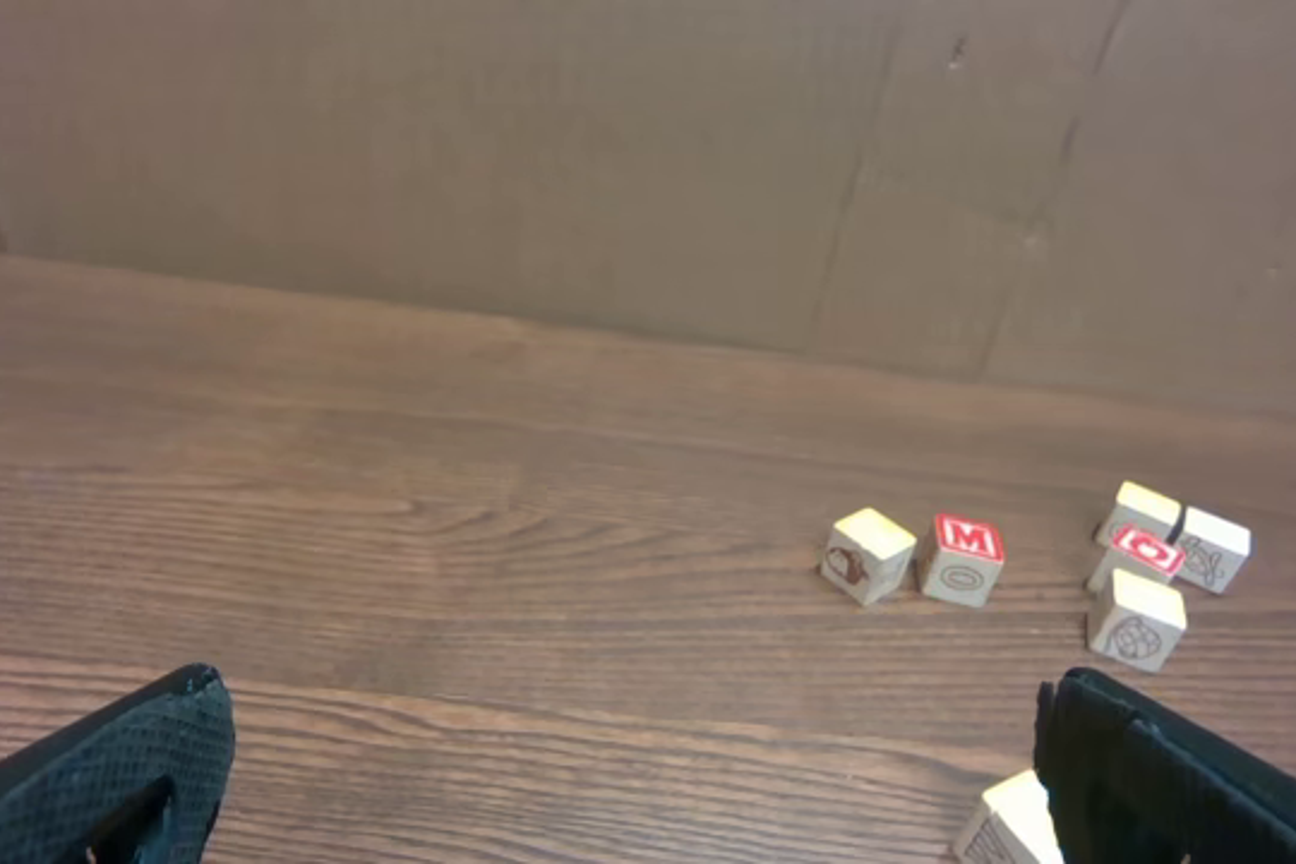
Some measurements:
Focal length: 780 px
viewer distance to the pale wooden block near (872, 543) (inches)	14.5
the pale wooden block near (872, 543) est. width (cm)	4.1
